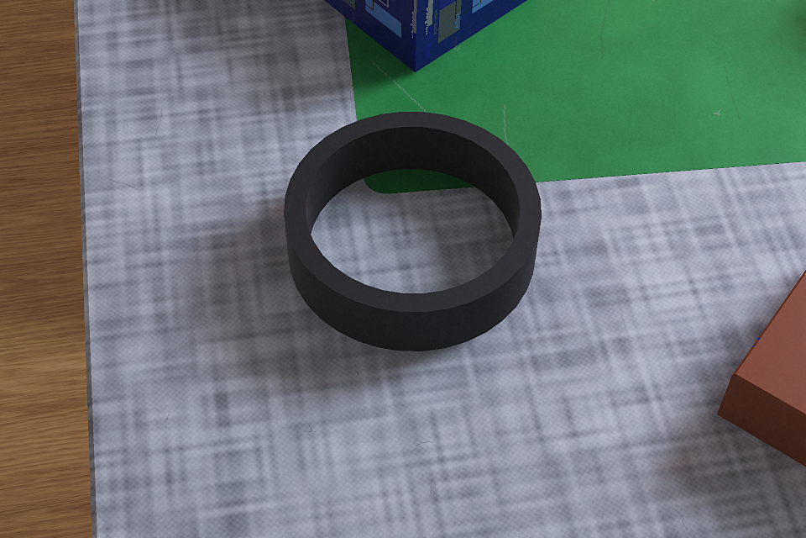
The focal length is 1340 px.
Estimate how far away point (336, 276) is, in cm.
45.7
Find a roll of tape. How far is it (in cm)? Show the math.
Pixel: (426, 152)
Edge pixels: (285, 231), (539, 231)
Size in pixels = 539 - 285 = 254 px
True size ≈ 8.9 cm
Distance from the camera = focal length * true size / size in pixels = 1340 * 8.9 / 254 = 47.0 cm
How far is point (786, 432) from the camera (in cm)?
43.6
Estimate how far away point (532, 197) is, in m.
0.479
